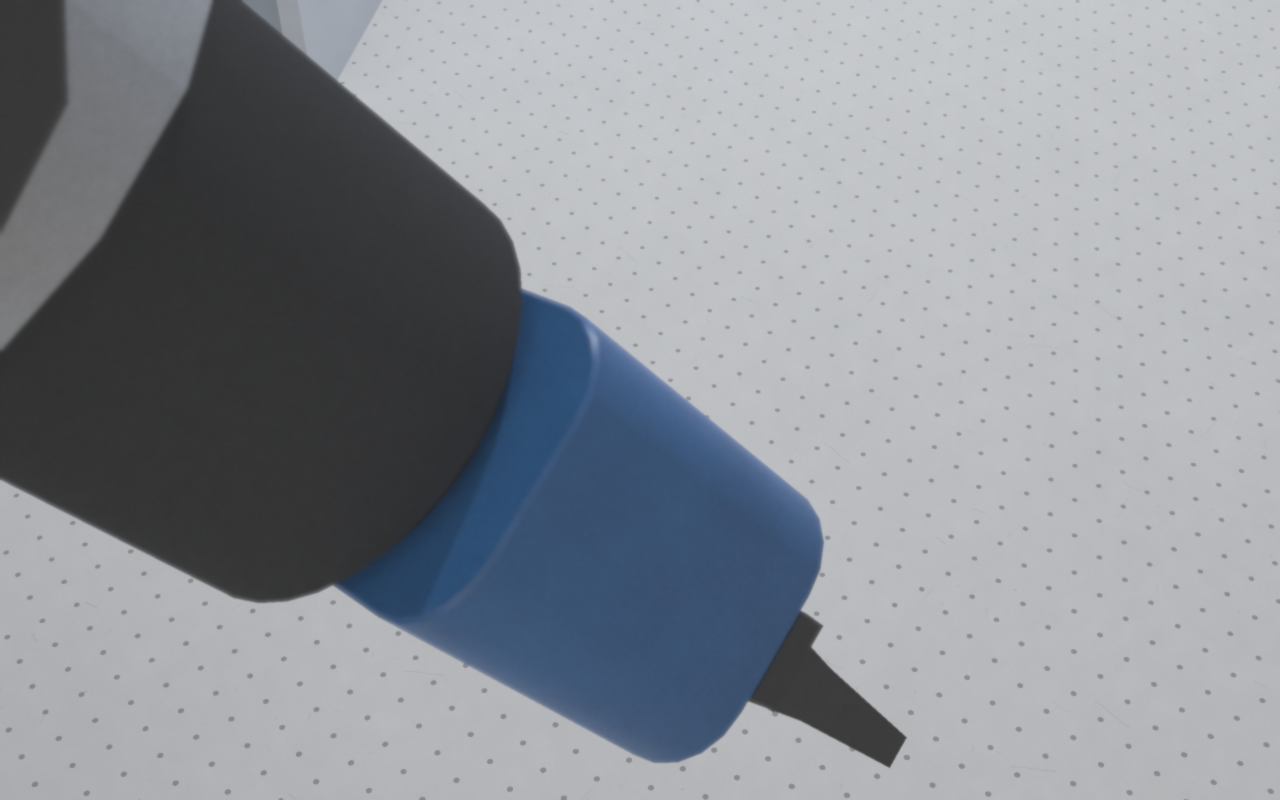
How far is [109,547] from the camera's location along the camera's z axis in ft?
2.16

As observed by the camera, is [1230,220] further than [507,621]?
Yes

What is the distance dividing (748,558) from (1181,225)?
2.046ft

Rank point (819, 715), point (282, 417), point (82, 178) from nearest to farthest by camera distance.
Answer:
point (82, 178) < point (282, 417) < point (819, 715)

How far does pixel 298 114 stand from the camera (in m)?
0.20

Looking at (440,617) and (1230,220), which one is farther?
(1230,220)

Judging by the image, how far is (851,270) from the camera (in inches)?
30.62

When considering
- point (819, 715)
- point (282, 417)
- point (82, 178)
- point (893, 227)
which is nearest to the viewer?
point (82, 178)

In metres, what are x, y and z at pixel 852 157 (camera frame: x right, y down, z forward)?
(0.108, -0.123, 0.840)

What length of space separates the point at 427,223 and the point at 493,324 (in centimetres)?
1.6

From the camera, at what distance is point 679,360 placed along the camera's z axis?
2.410ft

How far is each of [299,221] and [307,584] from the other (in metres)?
0.05

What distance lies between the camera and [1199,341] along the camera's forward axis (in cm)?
74.2

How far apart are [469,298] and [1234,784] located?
0.46m

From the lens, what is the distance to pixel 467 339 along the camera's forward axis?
0.21 m

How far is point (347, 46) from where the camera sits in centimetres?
90.0

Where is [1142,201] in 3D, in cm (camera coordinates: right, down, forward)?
(24.7, -9.8, 81.4)

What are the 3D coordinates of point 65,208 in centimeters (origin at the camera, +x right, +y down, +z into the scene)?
(-5.7, -1.9, 16.4)

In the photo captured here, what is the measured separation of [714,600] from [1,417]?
0.10m

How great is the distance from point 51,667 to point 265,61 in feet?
1.57

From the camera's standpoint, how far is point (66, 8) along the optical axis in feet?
0.53

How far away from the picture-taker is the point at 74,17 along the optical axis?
162 mm
